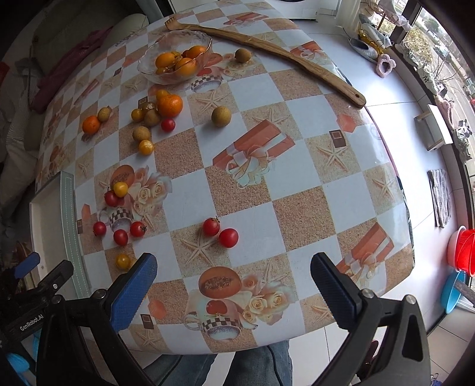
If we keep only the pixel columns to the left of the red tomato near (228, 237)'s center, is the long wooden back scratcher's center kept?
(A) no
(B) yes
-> A
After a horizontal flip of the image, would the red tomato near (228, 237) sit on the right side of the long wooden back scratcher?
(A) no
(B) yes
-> B
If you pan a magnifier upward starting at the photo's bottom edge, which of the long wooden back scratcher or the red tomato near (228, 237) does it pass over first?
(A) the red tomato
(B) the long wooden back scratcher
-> A
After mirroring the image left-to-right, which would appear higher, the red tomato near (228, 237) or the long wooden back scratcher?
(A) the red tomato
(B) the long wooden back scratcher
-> B
